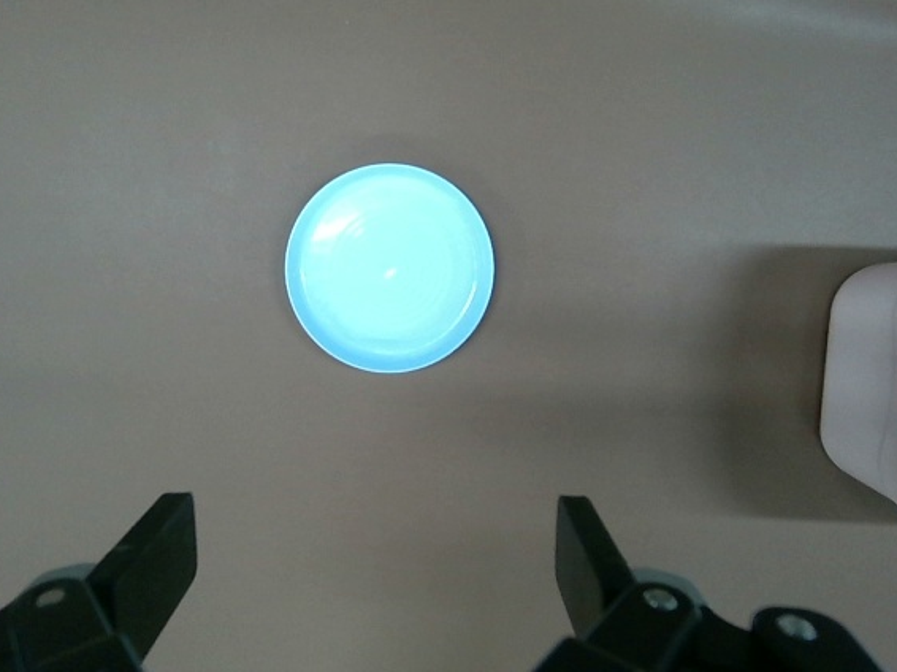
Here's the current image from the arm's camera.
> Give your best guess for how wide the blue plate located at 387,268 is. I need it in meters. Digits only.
0.187
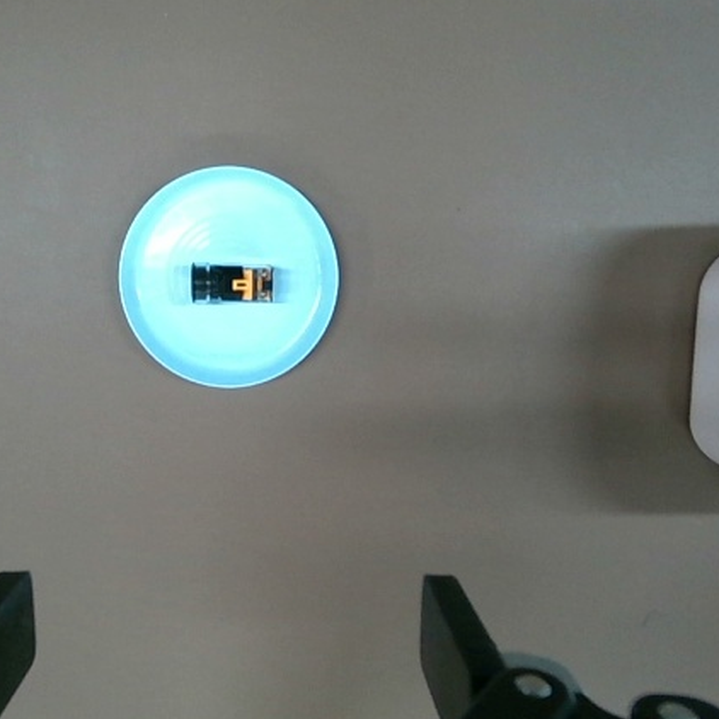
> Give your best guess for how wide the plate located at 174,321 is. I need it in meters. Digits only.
0.187
